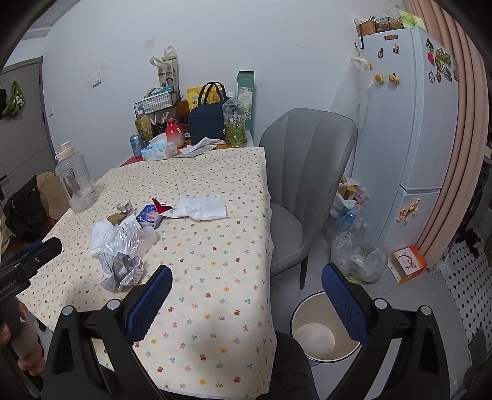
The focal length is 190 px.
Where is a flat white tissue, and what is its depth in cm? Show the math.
Position in the image: (201, 208)
Edges: (177, 209), (225, 207)
Size in the image = sqrt((225 - 177)**2 + (209 - 207)**2) = 48 px
Physical size ~ 10.0 cm
Distance = focal length * physical size / size in the image = 190 * 10.0 / 48 = 39.6 cm
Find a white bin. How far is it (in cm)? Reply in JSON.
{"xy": [323, 332], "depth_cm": 58.4}
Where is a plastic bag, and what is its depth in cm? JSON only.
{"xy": [358, 258], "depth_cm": 87.5}
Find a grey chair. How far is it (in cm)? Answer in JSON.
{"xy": [304, 172], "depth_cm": 73.1}
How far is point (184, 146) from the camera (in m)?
0.833
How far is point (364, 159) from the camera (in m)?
1.014
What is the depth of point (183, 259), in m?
0.286
